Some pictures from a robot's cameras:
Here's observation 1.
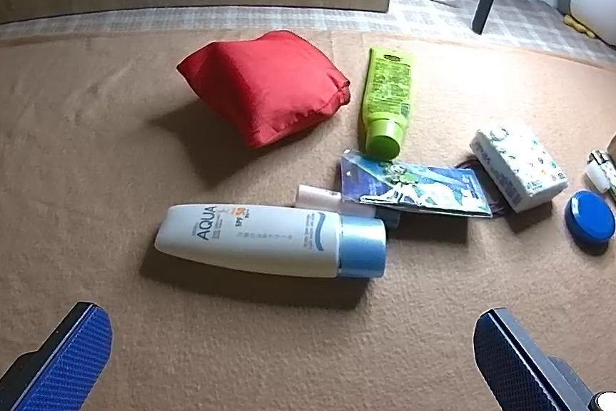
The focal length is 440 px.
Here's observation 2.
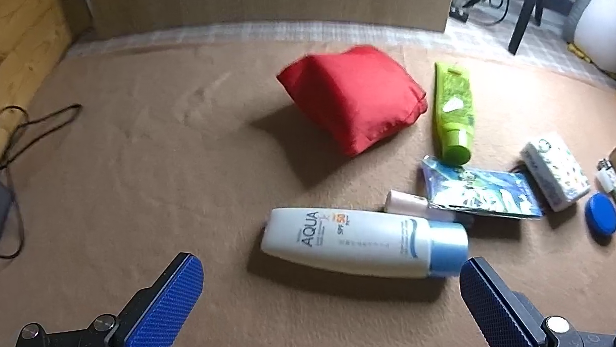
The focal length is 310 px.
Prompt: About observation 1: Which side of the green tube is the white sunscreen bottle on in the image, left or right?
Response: left

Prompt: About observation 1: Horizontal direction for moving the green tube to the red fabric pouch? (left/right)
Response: left

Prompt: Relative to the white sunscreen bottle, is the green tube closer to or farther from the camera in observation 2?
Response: farther

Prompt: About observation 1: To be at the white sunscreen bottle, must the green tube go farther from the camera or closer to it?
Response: closer

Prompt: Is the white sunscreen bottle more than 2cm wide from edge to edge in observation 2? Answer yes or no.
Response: yes

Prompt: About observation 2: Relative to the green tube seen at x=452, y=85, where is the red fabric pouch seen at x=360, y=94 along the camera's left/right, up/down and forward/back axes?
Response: left by 11.2cm, down by 3.1cm, back by 7.1cm

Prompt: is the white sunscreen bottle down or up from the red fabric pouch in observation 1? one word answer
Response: down

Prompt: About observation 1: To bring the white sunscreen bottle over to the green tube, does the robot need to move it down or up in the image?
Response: up

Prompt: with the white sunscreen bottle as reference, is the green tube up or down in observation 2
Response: up

